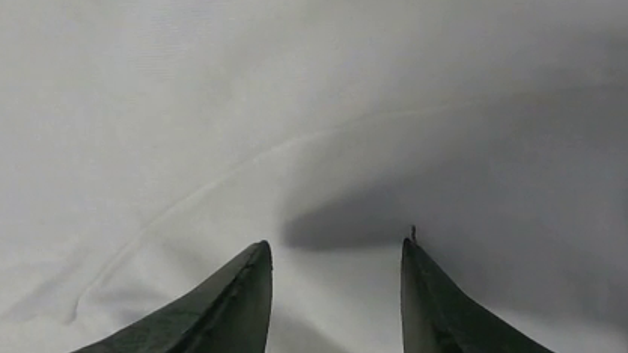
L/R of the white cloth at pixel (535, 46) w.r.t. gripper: right
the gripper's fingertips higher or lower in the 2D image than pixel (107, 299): higher
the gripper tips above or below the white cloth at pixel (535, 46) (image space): below
